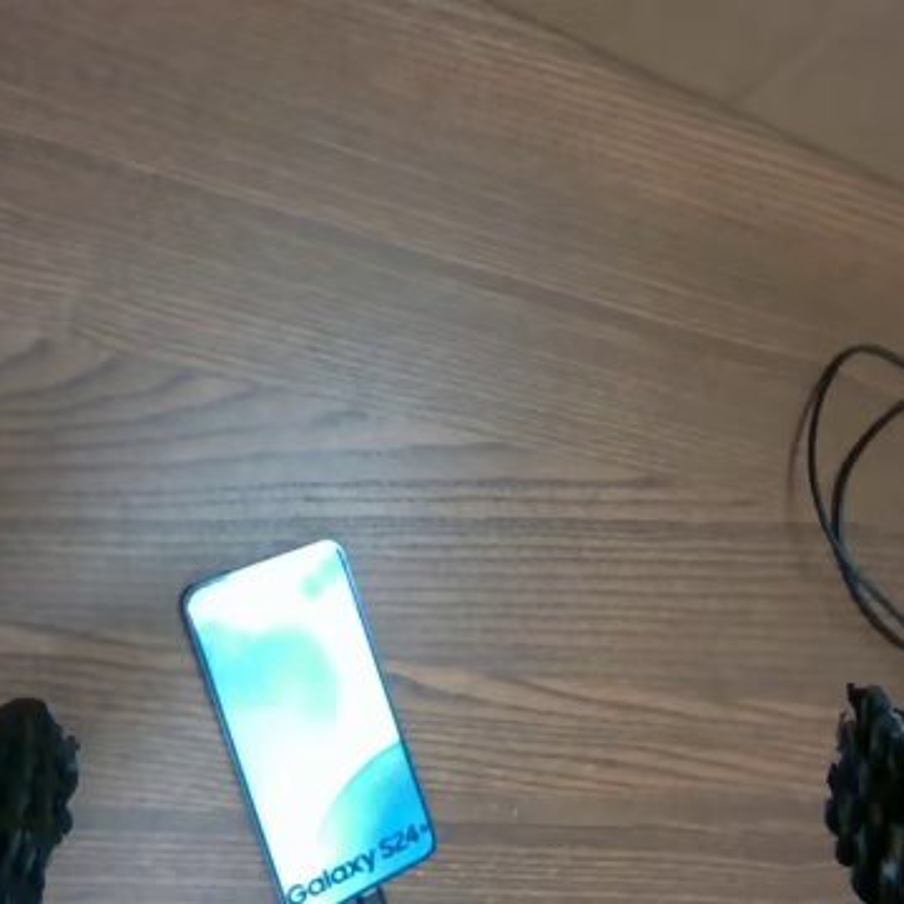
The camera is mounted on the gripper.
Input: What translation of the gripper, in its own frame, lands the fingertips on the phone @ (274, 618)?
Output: left 8.4 cm, then down 15.8 cm, then forward 22.9 cm
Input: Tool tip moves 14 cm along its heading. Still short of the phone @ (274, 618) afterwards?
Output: yes
